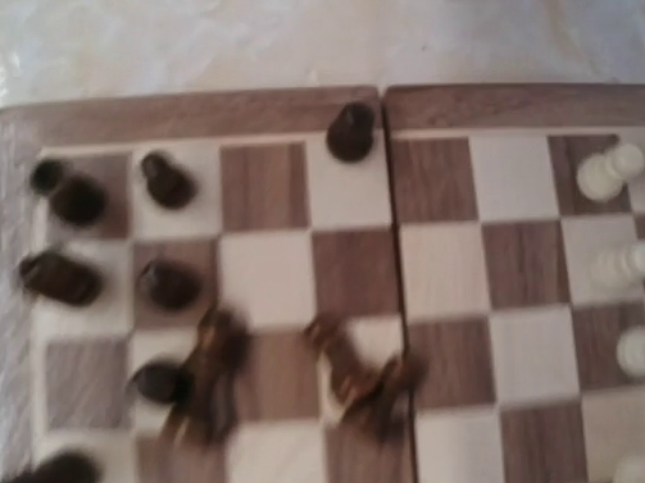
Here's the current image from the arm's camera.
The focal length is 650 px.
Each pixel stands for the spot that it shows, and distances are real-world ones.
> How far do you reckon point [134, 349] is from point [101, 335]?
Approximately 1.2 cm.
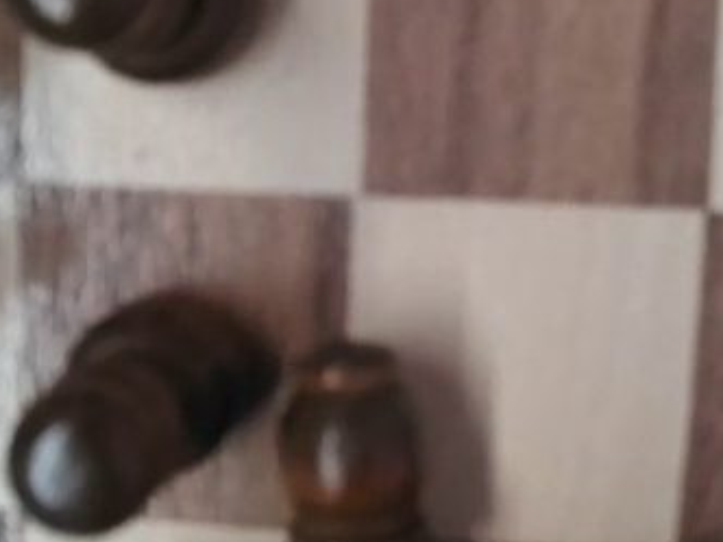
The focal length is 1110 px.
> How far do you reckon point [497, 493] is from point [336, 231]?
Approximately 2.7 cm.
